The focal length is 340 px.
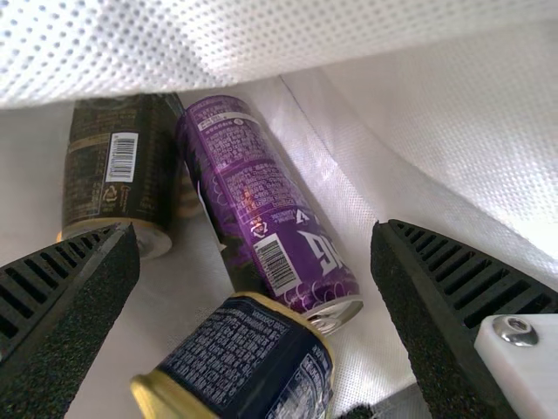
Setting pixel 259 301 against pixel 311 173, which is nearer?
pixel 259 301

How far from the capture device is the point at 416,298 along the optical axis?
80 mm

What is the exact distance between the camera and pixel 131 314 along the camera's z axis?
215mm

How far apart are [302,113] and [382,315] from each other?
5.20 inches

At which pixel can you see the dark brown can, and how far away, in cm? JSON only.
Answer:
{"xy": [118, 167], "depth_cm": 20.1}

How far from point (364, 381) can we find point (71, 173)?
0.204m

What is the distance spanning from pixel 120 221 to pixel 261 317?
109 millimetres

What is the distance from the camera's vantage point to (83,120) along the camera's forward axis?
0.714 feet

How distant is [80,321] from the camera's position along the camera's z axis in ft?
0.261

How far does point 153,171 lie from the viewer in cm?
20.9

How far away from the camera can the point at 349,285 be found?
157mm

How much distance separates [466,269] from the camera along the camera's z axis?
8.3 cm

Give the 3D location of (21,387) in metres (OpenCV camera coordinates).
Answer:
(-0.046, 0.032, 0.060)

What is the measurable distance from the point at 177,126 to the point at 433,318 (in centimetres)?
19.4

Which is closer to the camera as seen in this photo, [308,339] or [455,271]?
[455,271]

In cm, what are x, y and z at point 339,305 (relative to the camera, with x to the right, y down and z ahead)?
(2.6, 4.2, 15.0)

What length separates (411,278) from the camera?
0.083 meters

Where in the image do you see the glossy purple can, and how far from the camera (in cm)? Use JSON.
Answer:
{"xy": [261, 201], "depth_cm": 16.9}

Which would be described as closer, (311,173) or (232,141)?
(232,141)

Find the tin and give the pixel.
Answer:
(253, 358)
